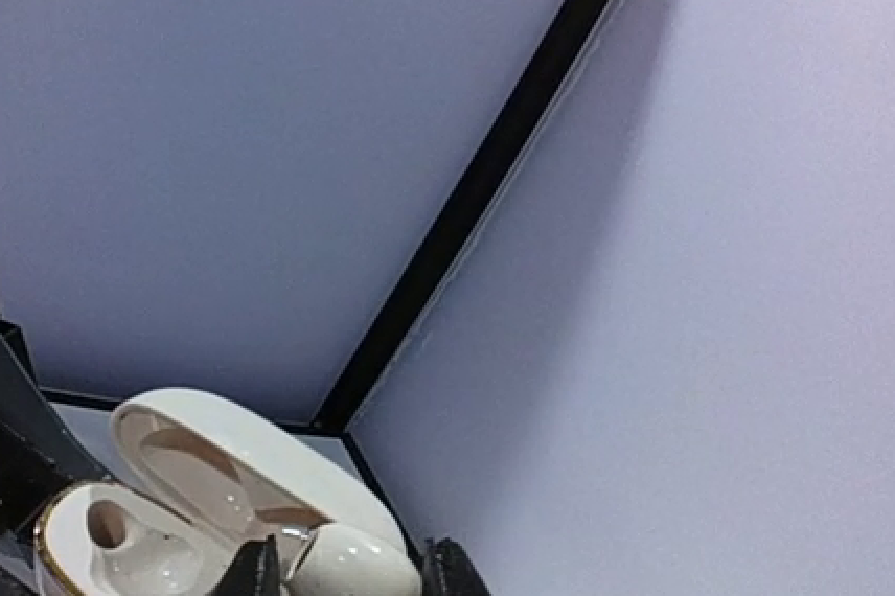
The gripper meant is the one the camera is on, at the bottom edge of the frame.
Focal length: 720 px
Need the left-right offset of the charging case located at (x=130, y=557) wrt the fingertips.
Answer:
3.5 centimeters left.
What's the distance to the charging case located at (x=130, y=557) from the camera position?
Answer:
About 9.8 centimeters.
